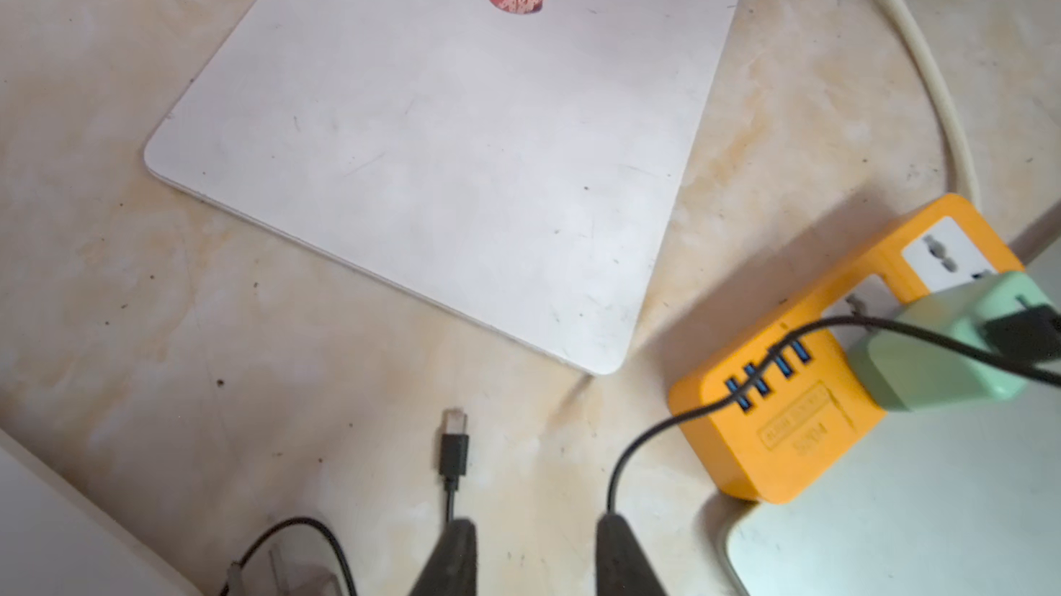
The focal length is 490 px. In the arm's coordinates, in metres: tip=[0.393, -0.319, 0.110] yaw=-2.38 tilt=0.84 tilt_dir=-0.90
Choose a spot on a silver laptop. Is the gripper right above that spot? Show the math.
Silver laptop: at (993, 562)
Going straight down, the gripper lands at: (503, 505)
Error right in the picture: about 0.187 m
Error up in the picture: about -0.020 m
Picture right, in the arm's axes = (cos(yaw), sin(yaw)) = (cos(-2.38), sin(-2.38)) = (-0.724, -0.690)
Picture up, in the arm's axes = (-sin(yaw), cos(yaw)) = (0.690, -0.724)
Move = error right * picture right + error up * picture up = 0.187 * (-0.724, -0.690) + (-0.020) * (0.690, -0.724) = (-0.149, -0.115) m
New position = tip + move = (0.393, -0.319) + (-0.149, -0.115) = (0.244, -0.434) m
Distance to move = sqrt((-0.149)^2 + (-0.115)^2) = 0.188 m
Lined up (within 0.02 m)? 0.188 >= 0.02, so no
